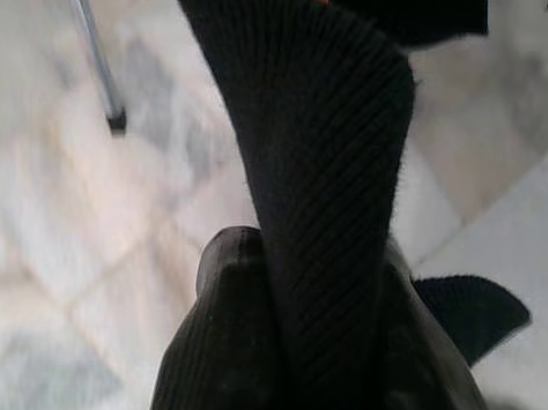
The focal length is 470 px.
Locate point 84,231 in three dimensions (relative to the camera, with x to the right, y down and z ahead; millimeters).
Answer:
(-287, 40, 698)

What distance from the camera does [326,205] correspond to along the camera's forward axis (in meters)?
0.06

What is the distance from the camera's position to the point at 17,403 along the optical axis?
25.95 inches

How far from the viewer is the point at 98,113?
731 millimetres

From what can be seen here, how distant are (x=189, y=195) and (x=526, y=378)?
52.6 centimetres

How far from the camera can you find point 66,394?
65.5cm

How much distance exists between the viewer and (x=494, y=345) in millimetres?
119

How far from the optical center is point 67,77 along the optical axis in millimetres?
748

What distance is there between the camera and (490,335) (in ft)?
0.39

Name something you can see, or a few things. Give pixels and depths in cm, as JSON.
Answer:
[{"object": "rack leg", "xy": [88, 34], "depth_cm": 61.7}, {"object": "dark ribbed garment", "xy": [318, 171], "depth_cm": 5.6}]

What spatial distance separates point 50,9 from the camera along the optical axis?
0.78 m

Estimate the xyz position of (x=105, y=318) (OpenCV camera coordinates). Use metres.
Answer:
(-0.246, 0.166, 0.670)

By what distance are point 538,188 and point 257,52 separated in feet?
2.29

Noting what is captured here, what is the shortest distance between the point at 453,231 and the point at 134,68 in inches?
21.31

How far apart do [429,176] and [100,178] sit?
49.0 cm
